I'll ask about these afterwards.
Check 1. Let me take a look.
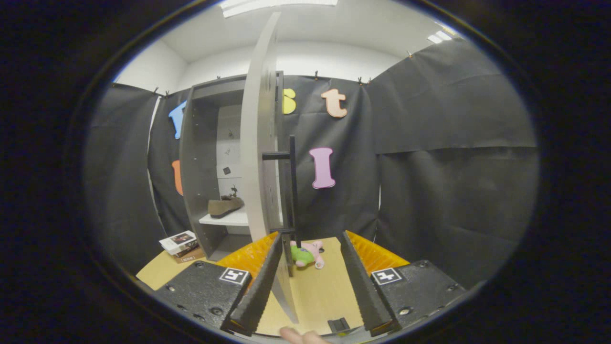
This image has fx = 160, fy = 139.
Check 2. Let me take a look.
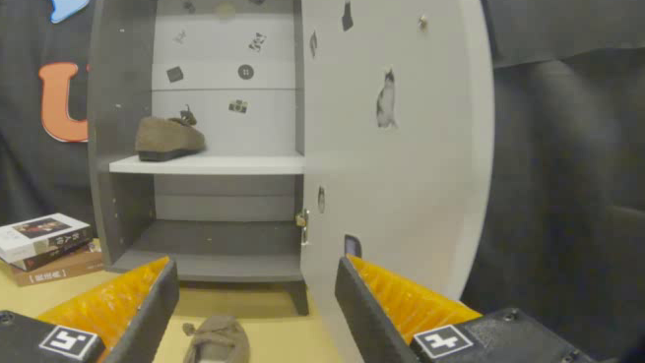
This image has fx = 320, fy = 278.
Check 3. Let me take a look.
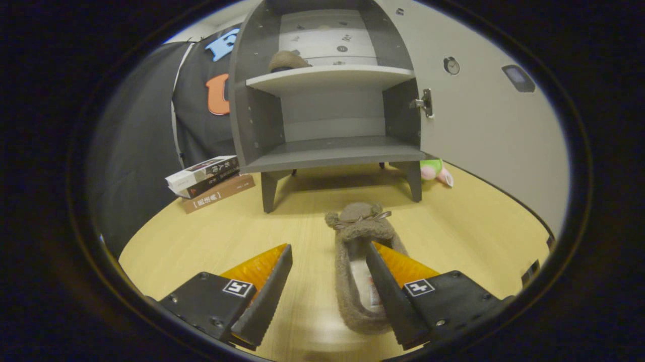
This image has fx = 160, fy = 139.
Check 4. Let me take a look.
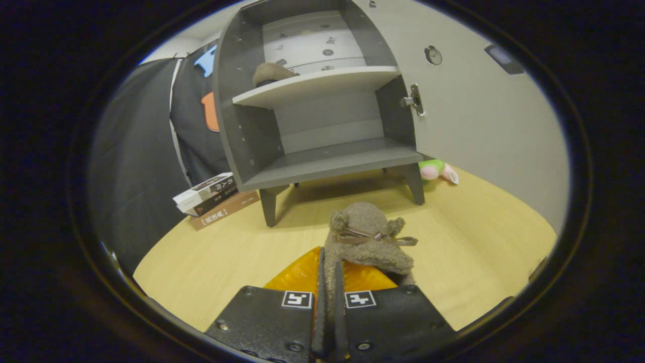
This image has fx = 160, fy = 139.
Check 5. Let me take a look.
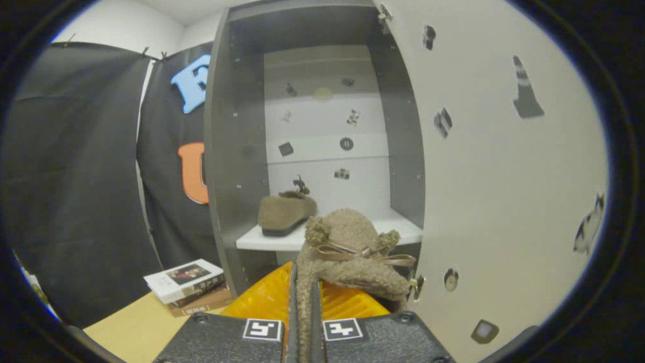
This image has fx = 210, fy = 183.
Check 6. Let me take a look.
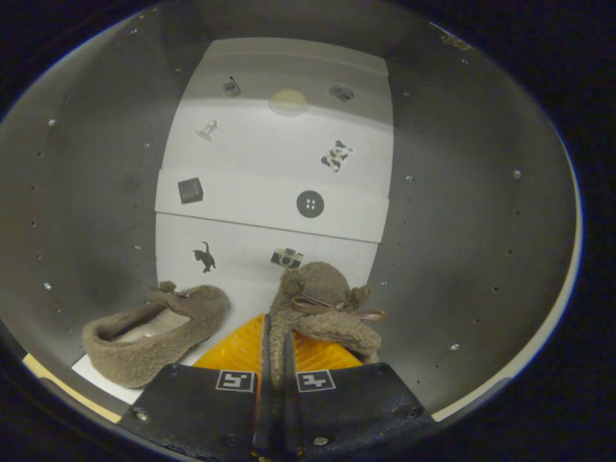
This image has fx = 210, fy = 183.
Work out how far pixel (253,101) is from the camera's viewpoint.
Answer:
0.252 meters
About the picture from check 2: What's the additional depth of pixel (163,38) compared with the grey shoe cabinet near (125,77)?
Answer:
0.144 meters
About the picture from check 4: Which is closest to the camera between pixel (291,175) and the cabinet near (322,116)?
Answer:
Pixel (291,175)
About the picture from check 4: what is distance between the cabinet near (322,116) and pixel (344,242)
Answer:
0.451 meters
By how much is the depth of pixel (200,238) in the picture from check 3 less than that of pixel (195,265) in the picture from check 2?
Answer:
0.233 meters
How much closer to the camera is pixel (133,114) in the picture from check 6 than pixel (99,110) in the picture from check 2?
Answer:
0.268 meters
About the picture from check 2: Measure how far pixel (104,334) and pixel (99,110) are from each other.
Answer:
0.475 meters
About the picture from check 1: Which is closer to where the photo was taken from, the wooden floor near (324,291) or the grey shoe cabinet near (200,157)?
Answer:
The wooden floor
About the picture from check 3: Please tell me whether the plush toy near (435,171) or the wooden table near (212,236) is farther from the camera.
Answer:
The plush toy
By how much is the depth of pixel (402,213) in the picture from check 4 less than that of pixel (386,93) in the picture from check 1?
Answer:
0.547 meters
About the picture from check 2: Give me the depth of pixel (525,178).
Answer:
0.907 meters
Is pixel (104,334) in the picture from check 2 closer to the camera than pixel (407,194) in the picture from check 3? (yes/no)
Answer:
Yes
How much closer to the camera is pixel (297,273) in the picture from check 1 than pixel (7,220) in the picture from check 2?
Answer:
0.176 meters
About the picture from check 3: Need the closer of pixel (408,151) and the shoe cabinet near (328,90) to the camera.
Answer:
Pixel (408,151)
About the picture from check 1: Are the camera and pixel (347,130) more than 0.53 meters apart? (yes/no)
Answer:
Yes
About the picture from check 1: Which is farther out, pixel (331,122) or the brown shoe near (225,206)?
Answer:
Pixel (331,122)
